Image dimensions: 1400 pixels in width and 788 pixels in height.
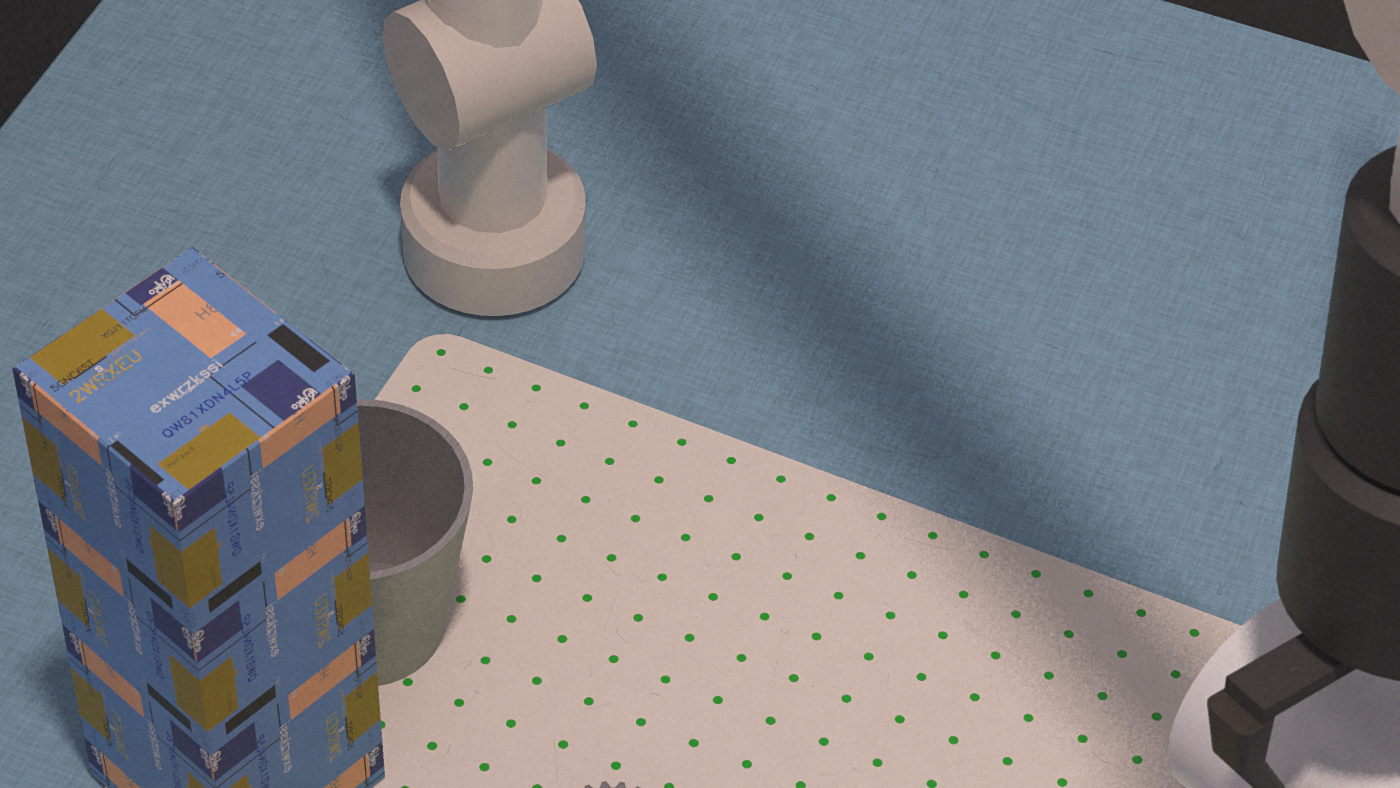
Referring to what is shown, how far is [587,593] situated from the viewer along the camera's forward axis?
120.4 cm

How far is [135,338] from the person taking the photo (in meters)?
0.993

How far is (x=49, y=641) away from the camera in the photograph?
118.7cm

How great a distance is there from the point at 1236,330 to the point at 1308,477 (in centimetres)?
48.7

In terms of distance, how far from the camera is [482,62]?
1202mm

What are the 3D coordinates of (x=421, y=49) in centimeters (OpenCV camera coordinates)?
(-10.2, -12.6, 120.6)

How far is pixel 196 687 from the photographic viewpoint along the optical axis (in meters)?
1.024

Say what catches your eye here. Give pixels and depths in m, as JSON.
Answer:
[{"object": "box", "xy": [207, 539], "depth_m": 0.976}]

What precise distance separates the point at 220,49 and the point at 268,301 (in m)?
0.145

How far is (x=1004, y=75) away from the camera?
1392 mm

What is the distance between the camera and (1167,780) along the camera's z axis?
3.802 feet

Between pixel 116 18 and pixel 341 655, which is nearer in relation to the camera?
pixel 341 655

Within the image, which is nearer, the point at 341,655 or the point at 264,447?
the point at 264,447

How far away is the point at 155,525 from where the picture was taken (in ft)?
3.190

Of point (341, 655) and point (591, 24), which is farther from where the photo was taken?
point (591, 24)

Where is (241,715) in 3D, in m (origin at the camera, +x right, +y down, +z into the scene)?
(-0.145, 0.102, 1.050)

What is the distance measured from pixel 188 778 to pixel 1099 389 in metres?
0.400

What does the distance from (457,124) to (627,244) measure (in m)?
0.135
